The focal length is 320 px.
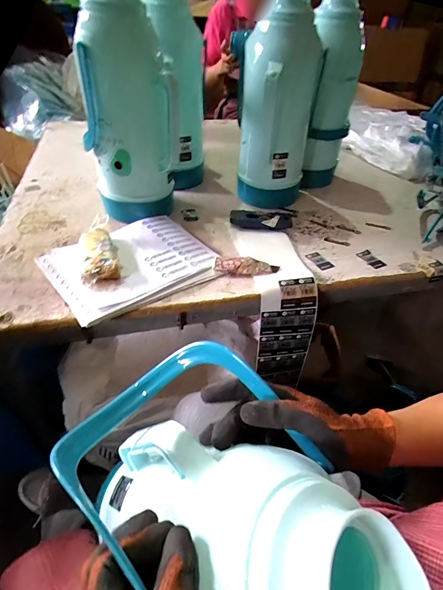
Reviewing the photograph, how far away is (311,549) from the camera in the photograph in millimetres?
177

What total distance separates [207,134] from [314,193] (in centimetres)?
62.6

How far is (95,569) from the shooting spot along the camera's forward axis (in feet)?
0.654

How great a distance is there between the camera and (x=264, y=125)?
654 millimetres

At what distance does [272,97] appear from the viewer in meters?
0.613

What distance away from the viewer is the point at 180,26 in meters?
0.667

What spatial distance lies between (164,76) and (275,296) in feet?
1.343

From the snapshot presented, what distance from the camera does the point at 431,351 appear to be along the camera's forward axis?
1.332 m

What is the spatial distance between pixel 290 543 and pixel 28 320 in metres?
0.456

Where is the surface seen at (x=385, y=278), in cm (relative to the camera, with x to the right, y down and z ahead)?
(31.1, -3.0, 60.0)

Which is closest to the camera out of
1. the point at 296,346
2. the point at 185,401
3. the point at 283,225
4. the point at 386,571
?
the point at 386,571

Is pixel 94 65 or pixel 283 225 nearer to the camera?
pixel 94 65

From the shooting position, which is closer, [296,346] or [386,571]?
[386,571]

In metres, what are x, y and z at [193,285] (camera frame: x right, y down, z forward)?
(-0.048, -0.015, 0.560)

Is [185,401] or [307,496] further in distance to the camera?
[185,401]

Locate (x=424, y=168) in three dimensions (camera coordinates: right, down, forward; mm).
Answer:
(559, -347, 877)

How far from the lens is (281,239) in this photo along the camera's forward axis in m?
0.668

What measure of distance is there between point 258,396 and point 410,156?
0.933m

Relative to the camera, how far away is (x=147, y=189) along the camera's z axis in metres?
0.664

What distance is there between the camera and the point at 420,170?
2.923 ft

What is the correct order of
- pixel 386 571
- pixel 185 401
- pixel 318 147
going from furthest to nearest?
pixel 318 147 → pixel 185 401 → pixel 386 571

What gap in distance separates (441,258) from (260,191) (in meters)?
0.419

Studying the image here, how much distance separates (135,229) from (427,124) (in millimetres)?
932
